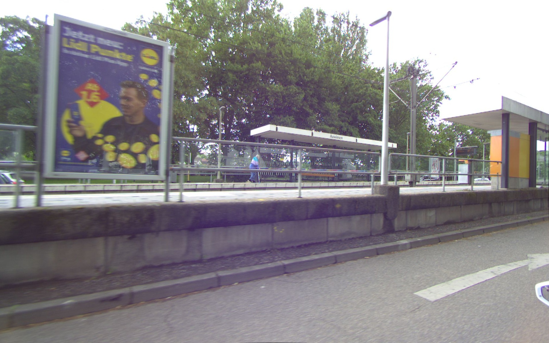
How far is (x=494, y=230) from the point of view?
723 centimetres

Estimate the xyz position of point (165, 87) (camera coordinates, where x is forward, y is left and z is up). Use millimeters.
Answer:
(3988, 1565, 1172)

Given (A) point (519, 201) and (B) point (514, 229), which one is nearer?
(B) point (514, 229)

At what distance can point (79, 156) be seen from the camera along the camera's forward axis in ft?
11.2

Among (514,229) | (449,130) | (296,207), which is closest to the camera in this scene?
(296,207)

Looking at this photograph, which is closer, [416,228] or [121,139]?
[121,139]

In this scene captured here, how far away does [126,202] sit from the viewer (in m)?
3.60

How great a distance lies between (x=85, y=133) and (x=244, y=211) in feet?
7.49

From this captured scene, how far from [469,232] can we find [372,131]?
96.3 feet

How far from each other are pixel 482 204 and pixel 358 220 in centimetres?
525

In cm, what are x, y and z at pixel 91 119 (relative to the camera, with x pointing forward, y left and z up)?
(349, 230, 65)

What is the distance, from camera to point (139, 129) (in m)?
3.77

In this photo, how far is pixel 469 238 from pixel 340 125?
85.0ft

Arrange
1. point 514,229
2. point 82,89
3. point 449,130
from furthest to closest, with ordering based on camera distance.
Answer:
point 449,130 → point 514,229 → point 82,89

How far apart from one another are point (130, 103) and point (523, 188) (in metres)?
12.2

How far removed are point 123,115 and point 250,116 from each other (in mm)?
24008

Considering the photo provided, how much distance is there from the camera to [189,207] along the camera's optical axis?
153 inches

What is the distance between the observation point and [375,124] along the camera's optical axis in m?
32.9

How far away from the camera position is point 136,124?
3.73 meters

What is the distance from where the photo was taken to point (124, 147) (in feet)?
12.1

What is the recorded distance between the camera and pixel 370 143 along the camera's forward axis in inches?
774

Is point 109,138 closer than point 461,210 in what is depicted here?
Yes

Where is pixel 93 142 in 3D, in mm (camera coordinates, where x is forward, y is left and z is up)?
(3490, 2268, 368)
